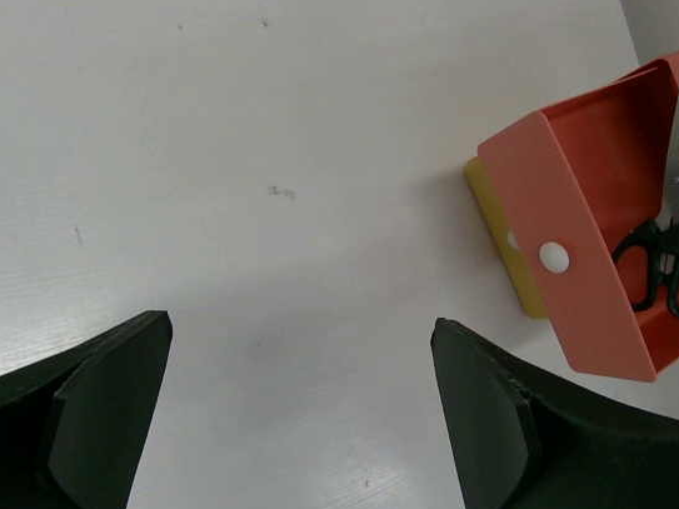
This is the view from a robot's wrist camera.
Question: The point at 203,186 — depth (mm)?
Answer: 421 mm, roughly.

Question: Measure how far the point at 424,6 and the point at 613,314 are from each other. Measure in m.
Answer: ~0.399 m

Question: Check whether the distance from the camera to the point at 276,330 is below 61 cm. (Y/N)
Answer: Y.

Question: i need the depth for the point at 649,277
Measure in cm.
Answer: 32.7 cm.

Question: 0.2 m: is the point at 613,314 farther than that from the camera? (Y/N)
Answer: Y.

